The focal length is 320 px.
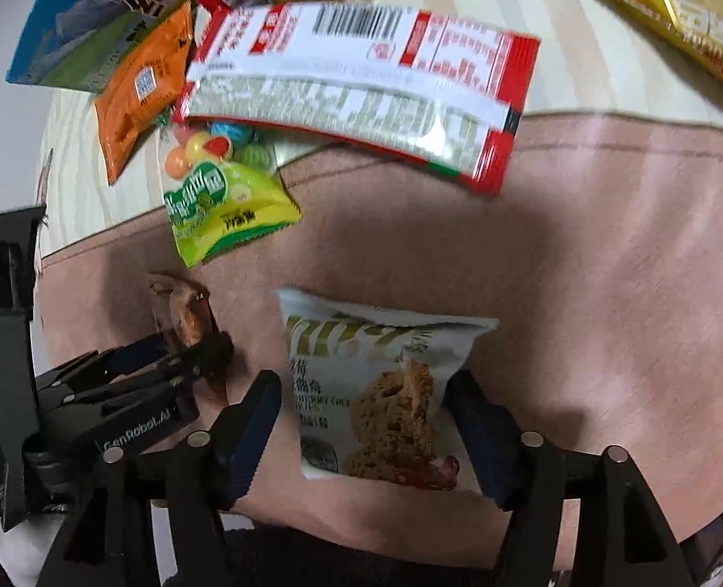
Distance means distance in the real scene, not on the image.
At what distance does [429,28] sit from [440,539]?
0.824ft

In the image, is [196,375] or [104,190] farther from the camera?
[104,190]

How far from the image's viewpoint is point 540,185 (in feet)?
0.283

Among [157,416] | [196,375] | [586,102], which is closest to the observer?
[586,102]

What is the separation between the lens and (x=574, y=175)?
0.261ft

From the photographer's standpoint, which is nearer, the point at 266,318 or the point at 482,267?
the point at 482,267

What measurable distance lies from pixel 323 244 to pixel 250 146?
0.055m

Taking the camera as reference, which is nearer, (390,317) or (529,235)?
(529,235)

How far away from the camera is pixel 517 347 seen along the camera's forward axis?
0.343ft

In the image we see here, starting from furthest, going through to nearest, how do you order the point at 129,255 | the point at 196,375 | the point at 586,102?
1. the point at 129,255
2. the point at 196,375
3. the point at 586,102

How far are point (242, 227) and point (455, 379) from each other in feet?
0.344

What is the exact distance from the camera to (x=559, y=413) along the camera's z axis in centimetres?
10.3

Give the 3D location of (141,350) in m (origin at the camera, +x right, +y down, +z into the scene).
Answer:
(-0.115, 0.029, 0.134)

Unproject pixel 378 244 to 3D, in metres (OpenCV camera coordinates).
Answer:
(0.006, -0.018, 0.117)

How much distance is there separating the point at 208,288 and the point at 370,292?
0.098 metres

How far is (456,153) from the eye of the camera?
3.45 inches

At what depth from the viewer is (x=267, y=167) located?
0.123 m

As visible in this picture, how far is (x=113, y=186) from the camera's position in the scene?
0.186 meters

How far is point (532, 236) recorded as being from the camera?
3.62 inches

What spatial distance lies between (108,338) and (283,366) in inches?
8.61

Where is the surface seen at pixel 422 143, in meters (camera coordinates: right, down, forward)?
(0.019, -0.047, 0.090)

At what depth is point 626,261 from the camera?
7.8cm

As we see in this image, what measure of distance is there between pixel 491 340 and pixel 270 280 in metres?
0.100
